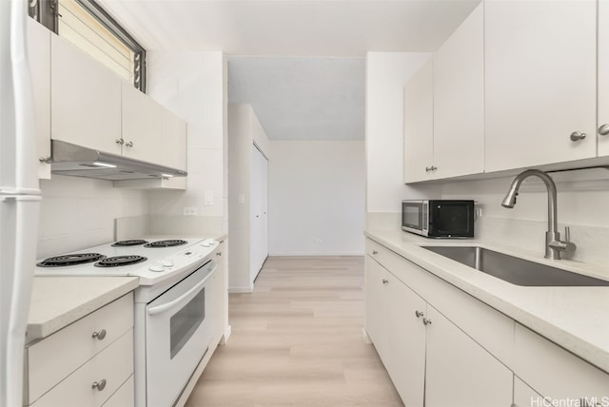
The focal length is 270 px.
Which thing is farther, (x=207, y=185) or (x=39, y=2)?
(x=207, y=185)

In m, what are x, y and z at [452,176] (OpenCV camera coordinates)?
(0.90, -0.16, 1.63)

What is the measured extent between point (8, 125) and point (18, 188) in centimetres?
12

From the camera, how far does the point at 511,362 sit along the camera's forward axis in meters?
0.69

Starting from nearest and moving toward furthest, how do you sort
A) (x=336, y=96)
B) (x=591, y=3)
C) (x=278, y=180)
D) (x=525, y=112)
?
(x=591, y=3)
(x=525, y=112)
(x=336, y=96)
(x=278, y=180)

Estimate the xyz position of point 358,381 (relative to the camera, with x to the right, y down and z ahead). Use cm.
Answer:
(35, 117, 177)

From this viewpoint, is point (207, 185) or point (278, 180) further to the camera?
point (278, 180)

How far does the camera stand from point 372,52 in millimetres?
2285

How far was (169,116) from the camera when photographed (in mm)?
2029

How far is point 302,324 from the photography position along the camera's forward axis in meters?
2.55

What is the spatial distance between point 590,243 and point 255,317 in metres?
2.54

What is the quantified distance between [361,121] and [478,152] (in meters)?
3.43

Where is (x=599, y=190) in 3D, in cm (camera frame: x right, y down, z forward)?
(121, -5, 110)

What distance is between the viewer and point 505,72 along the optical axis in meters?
1.20

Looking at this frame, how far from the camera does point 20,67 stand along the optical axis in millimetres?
513

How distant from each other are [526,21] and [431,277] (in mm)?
1099

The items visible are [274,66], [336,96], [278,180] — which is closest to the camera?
[274,66]

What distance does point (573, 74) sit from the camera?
0.91 m

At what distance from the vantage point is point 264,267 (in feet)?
15.3

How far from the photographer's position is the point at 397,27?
1969mm

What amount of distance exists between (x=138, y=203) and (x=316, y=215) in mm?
3802

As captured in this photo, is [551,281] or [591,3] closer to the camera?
[591,3]

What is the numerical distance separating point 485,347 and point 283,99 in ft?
12.1
